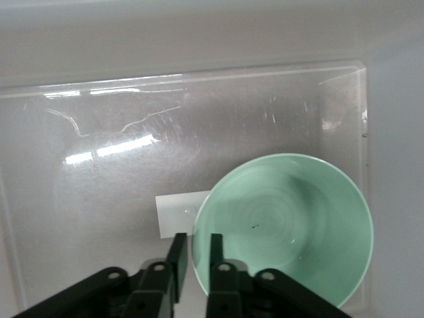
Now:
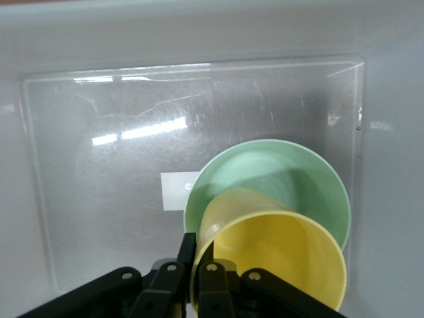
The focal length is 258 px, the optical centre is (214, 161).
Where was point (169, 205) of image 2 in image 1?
[166, 232]
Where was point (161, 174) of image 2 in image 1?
[157, 198]
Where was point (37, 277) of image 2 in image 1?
out of view
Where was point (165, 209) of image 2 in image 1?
[162, 236]
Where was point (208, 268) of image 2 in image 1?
on the gripper
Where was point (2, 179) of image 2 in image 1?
out of view
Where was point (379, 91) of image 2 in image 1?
[385, 96]
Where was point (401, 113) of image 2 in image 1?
[414, 118]
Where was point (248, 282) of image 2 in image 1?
on the gripper
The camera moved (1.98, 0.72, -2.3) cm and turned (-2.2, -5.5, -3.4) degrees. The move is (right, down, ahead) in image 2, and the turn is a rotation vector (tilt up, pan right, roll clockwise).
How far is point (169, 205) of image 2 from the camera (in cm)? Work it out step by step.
Same point in image 1: (166, 232)
Lens distortion: small
Without the rotation = (166, 232) rotated by (2.2, 5.5, 3.4) degrees = (188, 218)
Parallax in x = 188 - 169 = 19 px
Pixels from centre = 188 - 214 = -26 px
Depth = (focal length * move right - pixels from centre * move ahead) / parallax = (258 * 1.98 - (-26) * (-2.3)) / 19 = (510.84 - 59.8) / 19 = 451.04 / 19 = 23.7 cm
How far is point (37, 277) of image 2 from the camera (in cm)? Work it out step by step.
Same point in image 1: out of view, so can't triangulate
Depth by eye: about 24.2 cm
